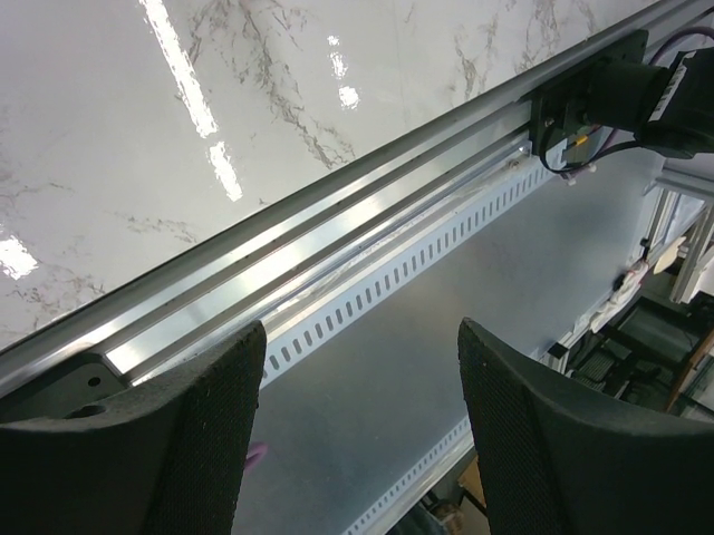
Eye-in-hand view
distance from camera to point (363, 177)?
Answer: 322 millimeters
In terms of depth, which comes first from the camera: point (430, 48) or point (183, 469)?
Answer: point (183, 469)
As seen in the photo, which lies farther from the camera: point (431, 78) or point (44, 406)?
Answer: point (431, 78)
Guess how far point (359, 161) is from the lens.
Answer: 316 millimeters
i need the depth for point (693, 97)
Answer: 363 millimeters
